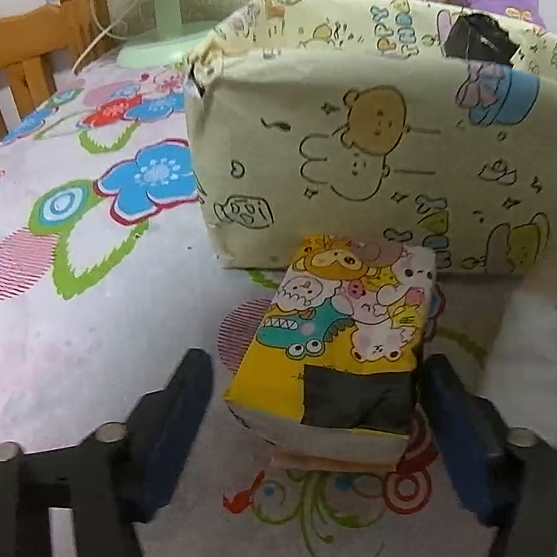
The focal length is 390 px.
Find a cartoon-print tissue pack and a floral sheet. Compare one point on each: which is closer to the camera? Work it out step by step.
Cartoon-print tissue pack: at (344, 341), depth ~ 11.1 cm
Floral sheet: at (68, 318), depth ~ 15.5 cm
Comparison: 11.1 < 15.5
Answer: cartoon-print tissue pack
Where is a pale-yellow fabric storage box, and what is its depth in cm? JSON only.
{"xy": [411, 154], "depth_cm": 12.3}
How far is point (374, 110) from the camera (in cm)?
11.1
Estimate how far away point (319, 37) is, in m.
0.225
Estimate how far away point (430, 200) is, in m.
0.137
